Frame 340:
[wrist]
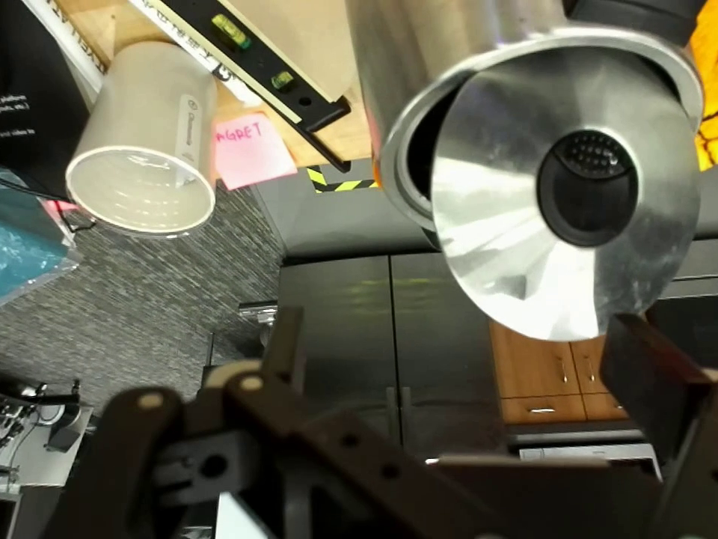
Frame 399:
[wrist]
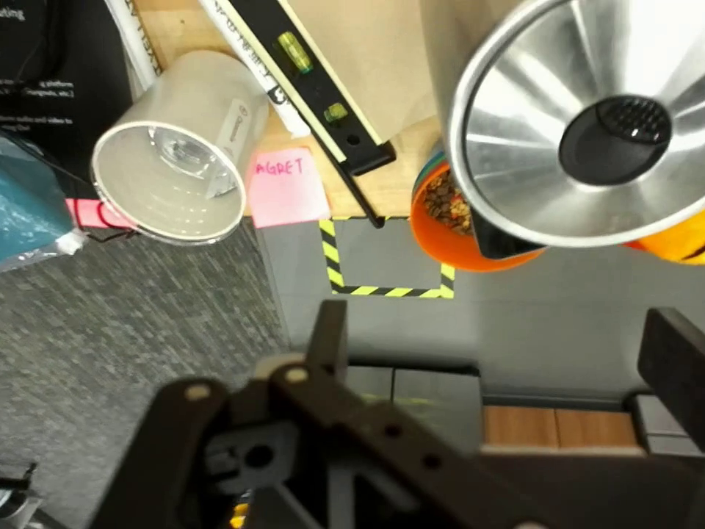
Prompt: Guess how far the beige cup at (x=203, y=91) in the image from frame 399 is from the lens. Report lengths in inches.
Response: 14.8 inches.

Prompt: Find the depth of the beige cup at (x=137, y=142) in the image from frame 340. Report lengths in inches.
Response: 13.8 inches.

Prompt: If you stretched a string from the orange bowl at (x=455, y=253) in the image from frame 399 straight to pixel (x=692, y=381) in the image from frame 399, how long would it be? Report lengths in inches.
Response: 13.7 inches.

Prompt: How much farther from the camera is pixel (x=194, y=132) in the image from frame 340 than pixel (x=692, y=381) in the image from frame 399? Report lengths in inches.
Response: 10.2 inches.

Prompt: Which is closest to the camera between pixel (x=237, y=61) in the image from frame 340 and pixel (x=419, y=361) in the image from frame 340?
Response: Pixel (x=237, y=61) in the image from frame 340.

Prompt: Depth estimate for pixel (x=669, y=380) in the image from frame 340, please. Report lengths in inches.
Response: 5.0 inches.

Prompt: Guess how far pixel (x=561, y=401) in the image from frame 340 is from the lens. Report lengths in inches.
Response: 93.2 inches.

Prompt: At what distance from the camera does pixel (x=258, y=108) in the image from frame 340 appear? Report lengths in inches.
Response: 18.9 inches.

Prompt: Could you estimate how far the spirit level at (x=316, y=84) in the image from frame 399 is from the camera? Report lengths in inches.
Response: 16.5 inches.

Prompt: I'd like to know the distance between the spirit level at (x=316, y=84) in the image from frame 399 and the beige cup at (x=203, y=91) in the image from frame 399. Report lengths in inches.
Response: 3.4 inches.

